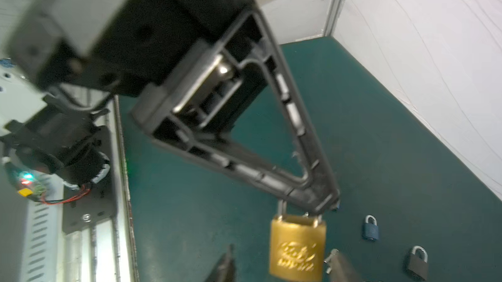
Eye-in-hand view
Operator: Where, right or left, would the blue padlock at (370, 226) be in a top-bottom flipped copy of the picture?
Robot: right
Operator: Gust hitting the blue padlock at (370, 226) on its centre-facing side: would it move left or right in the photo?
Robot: right
